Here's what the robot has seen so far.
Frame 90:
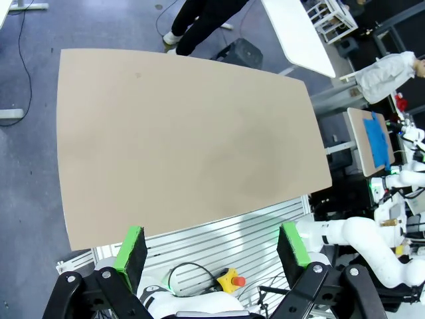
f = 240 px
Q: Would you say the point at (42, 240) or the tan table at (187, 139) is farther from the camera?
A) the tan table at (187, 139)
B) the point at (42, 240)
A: B) the point at (42, 240)
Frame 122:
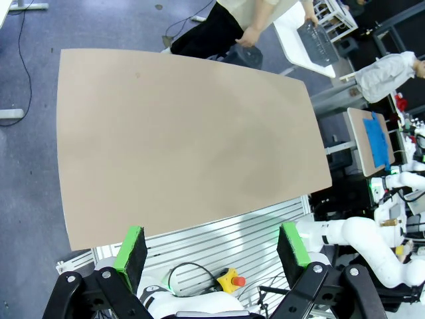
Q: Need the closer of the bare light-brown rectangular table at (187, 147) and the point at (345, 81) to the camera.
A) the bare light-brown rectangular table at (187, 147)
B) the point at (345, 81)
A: A) the bare light-brown rectangular table at (187, 147)
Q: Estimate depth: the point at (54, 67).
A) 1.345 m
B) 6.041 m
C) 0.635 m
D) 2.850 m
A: A) 1.345 m
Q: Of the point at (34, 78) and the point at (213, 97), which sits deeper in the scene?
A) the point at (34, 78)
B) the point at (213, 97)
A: A) the point at (34, 78)
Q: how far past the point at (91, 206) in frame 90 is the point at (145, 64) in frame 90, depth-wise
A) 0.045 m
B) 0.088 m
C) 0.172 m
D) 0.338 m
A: C) 0.172 m
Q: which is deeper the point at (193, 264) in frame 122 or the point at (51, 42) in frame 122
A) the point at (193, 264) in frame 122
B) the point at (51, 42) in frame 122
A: B) the point at (51, 42) in frame 122
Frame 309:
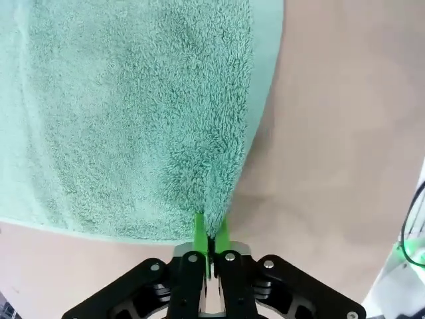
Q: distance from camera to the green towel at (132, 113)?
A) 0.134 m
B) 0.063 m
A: A) 0.134 m
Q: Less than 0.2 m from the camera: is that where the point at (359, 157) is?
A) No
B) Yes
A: B) Yes
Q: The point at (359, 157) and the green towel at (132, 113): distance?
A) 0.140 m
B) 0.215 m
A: A) 0.140 m
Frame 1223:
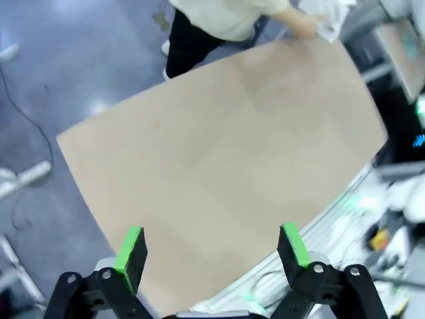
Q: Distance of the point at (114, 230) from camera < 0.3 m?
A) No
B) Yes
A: A) No
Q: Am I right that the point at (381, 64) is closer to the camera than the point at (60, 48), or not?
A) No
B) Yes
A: A) No
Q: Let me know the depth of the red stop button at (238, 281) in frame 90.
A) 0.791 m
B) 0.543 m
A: A) 0.791 m
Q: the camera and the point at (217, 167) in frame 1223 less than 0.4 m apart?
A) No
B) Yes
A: A) No
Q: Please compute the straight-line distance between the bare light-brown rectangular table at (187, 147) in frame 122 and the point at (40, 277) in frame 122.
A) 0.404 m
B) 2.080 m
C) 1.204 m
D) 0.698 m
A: C) 1.204 m
